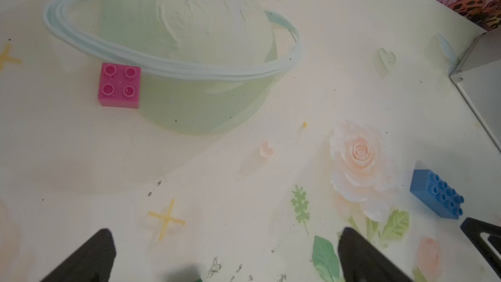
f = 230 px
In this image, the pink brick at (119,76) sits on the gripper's left.
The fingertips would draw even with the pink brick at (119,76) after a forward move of 12.9 cm.
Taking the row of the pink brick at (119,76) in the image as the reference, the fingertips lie below it.
